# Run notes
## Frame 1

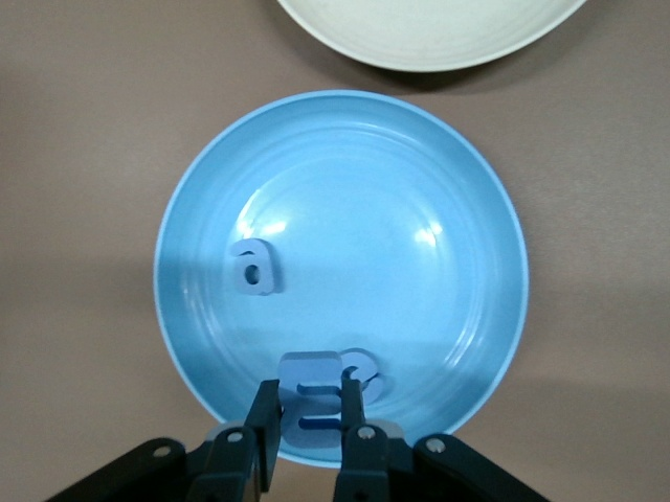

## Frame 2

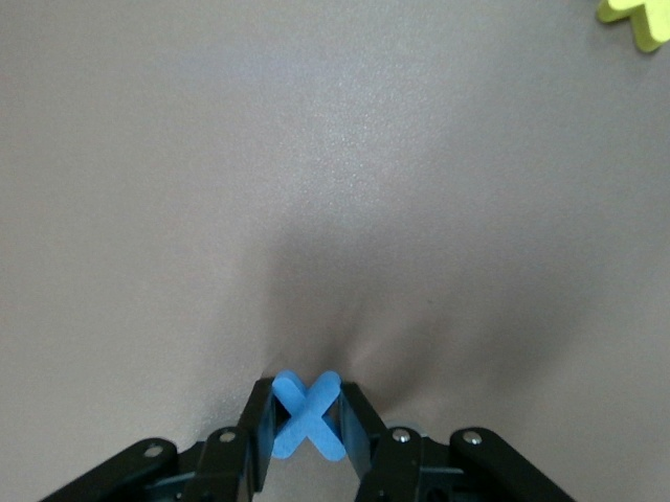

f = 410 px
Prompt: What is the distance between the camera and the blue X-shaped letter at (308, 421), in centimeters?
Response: 15 centimeters.

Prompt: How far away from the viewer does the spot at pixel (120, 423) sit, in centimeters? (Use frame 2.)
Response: 16 centimeters.

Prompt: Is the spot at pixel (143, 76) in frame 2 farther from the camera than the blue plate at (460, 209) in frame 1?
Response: No.

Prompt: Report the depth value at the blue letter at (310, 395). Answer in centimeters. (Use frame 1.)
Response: 15 centimeters.

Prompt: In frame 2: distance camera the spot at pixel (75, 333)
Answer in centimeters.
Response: 16 centimeters.

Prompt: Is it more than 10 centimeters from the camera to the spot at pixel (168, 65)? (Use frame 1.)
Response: Yes.

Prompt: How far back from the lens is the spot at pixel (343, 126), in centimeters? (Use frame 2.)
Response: 14 centimeters.

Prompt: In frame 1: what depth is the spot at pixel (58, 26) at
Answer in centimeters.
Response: 26 centimeters.

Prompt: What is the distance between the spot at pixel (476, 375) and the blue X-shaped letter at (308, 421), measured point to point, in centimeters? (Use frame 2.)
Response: 6 centimeters.

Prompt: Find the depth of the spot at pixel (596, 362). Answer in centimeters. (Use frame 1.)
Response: 22 centimeters.

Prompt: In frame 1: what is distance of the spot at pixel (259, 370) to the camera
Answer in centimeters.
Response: 24 centimeters.

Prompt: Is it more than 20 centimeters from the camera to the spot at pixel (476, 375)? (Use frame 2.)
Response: No.

